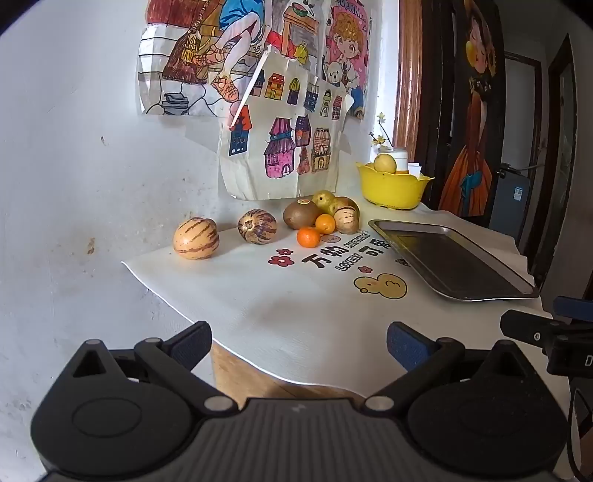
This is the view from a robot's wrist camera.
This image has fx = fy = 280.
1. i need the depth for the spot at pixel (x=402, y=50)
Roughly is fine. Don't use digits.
twenty-five inches
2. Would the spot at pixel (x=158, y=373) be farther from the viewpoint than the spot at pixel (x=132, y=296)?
no
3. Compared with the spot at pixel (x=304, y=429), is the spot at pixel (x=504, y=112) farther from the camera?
yes
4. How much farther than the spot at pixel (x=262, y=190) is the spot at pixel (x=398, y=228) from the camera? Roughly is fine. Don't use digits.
three inches
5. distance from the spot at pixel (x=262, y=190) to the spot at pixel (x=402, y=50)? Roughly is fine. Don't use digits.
twenty-seven inches
